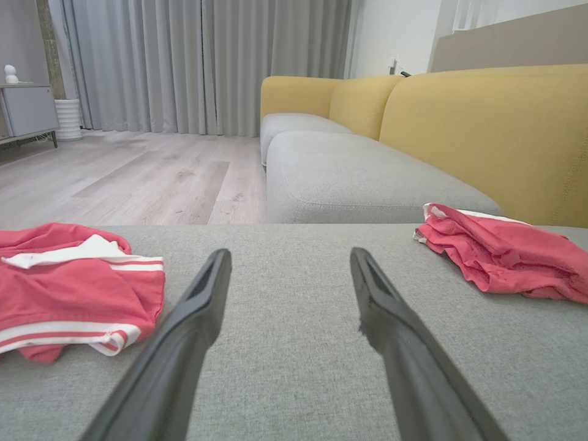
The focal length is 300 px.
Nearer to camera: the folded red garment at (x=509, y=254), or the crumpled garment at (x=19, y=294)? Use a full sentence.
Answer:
Between the folded red garment at (x=509, y=254) and the crumpled garment at (x=19, y=294), the lens is nearest to the crumpled garment.
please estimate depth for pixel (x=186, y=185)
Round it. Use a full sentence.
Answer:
Pixel (x=186, y=185) has a depth from the camera of 176 centimeters.
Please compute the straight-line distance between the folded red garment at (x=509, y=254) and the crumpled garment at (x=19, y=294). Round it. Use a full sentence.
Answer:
As the crow flies, the folded red garment at (x=509, y=254) to the crumpled garment at (x=19, y=294) is 42 centimeters.
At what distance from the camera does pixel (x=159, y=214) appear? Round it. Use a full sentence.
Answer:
In camera coordinates, pixel (x=159, y=214) has a depth of 134 centimeters.
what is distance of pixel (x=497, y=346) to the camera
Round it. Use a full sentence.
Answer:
The z-distance from the camera to pixel (x=497, y=346) is 23 centimeters.
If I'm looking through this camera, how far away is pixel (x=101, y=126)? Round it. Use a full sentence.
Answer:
The range from the camera to pixel (x=101, y=126) is 336 centimeters.
